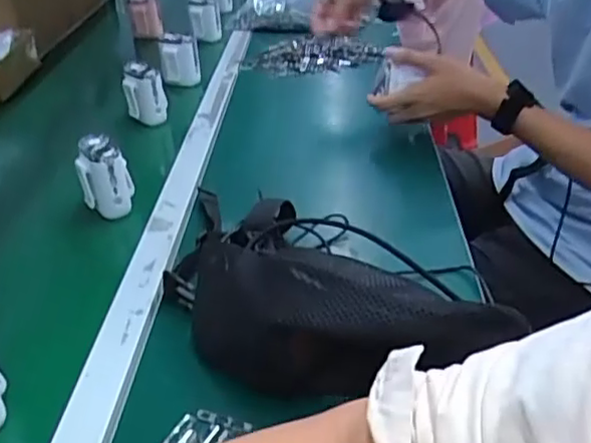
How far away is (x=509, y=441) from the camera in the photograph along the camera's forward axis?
0.859 ft

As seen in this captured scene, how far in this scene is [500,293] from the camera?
883 millimetres

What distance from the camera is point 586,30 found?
808mm

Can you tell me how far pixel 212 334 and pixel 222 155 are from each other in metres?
0.870

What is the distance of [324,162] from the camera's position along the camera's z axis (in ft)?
4.654

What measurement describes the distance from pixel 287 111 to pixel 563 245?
1.942 feet

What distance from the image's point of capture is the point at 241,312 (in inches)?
20.36

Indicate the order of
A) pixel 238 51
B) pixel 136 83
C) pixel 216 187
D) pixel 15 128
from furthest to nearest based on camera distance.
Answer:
pixel 216 187 → pixel 238 51 → pixel 15 128 → pixel 136 83

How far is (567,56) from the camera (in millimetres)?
863

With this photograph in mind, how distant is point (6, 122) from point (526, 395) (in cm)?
106.3

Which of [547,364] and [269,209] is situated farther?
[269,209]

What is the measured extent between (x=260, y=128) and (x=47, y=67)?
1.468 ft

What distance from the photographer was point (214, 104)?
0.996m

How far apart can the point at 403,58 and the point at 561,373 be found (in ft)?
2.043

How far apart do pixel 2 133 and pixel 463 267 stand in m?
0.841

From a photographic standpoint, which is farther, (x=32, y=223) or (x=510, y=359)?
(x=32, y=223)

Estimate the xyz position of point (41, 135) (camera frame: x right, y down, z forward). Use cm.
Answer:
(-49.1, -16.7, 121.2)

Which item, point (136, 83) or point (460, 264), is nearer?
point (460, 264)

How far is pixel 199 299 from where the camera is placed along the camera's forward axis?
1.763ft

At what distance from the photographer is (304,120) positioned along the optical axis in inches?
50.82

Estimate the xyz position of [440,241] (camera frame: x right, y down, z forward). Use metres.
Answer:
(0.145, 0.020, 0.664)

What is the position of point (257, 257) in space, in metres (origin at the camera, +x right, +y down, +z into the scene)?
(-0.032, 0.029, 0.529)

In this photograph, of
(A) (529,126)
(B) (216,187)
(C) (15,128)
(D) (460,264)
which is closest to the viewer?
(D) (460,264)
